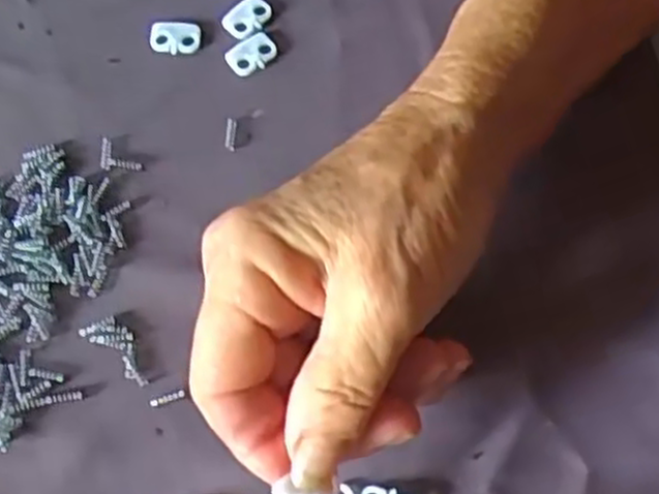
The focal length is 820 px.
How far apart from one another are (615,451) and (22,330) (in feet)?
0.66

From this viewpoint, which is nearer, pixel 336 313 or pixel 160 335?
pixel 336 313

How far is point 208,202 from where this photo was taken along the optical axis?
0.29m

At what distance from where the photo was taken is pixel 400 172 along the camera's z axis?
0.708 feet

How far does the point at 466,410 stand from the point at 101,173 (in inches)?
5.96

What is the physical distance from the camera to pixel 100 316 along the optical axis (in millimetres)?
277

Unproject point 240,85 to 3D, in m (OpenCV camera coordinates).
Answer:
(-0.033, -0.061, 0.306)

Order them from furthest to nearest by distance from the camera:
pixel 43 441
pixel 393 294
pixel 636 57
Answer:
pixel 636 57 → pixel 43 441 → pixel 393 294

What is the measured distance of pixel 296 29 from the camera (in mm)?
312

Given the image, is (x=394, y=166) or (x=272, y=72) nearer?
(x=394, y=166)

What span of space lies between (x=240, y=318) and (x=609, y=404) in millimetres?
131

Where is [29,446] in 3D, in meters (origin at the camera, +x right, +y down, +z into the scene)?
(-0.097, 0.065, 0.262)

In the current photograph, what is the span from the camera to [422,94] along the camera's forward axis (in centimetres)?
23.6

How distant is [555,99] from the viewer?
10.48 inches

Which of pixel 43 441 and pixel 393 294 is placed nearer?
pixel 393 294

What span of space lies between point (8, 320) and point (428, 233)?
0.15 meters

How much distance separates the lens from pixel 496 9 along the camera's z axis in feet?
0.81

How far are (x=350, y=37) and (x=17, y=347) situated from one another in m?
0.17

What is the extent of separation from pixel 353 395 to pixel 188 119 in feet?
0.45

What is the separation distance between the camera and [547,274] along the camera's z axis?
0.915 ft

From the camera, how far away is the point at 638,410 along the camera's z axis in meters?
0.27

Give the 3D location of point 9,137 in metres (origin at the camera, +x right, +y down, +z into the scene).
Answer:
(-0.116, -0.040, 0.294)

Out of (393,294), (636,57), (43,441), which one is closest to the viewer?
(393,294)
